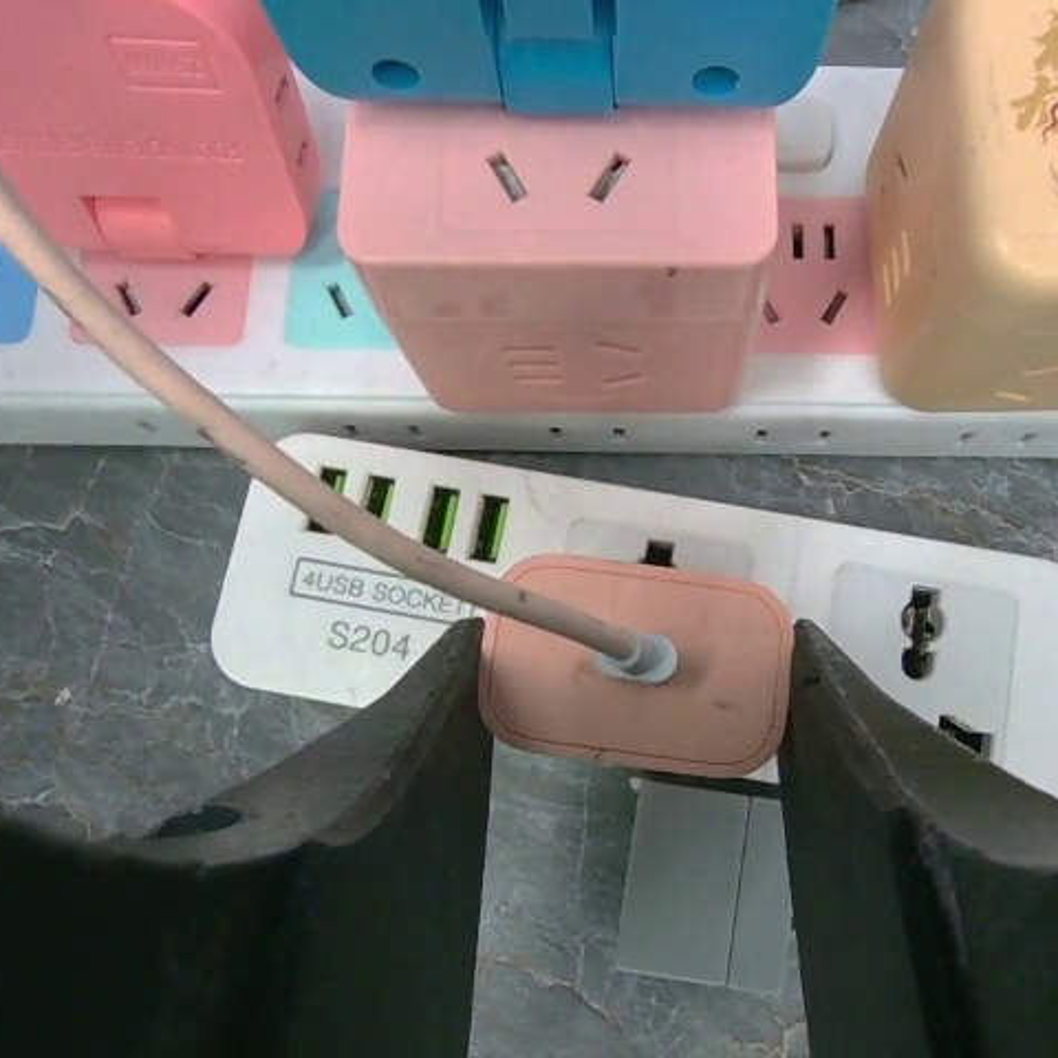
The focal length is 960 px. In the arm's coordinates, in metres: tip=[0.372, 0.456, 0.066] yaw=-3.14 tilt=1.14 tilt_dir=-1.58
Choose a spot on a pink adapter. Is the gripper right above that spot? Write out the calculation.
Pink adapter: pixel (554, 241)
Where the gripper would land: (639, 639)
Gap right in the picture ≈ -0.012 m
Gap up in the picture ≈ 0.047 m
Picture right, in the arm's axes = (cos(yaw), sin(yaw)) = (cos(-3.14), sin(-3.14)) = (-1.000, -0.002)
Picture up, in the arm's axes = (-sin(yaw), cos(yaw)) = (0.002, -1.000)
Move = gap right · picture right + gap up · picture up = -0.012 · (-1.000, -0.002) + 0.047 · (0.002, -1.000) = (0.012, -0.047) m
Goal = tip + move = (0.372, 0.456) + (0.012, -0.047) = (0.384, 0.409) m
Distance to move = √(0.012² + (-0.047)²) = 0.049 m
Lined up (within 0.02 m)? 0.049 ≥ 0.02, so no
